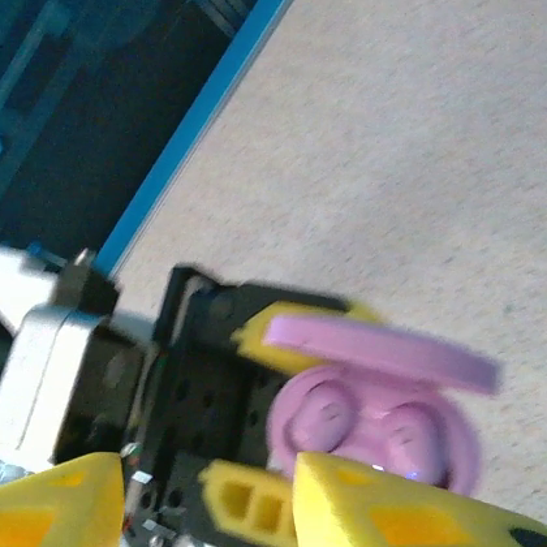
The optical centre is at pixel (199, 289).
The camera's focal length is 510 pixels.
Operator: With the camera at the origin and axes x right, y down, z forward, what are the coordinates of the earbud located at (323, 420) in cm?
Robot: (3.6, 3.8, 14.9)
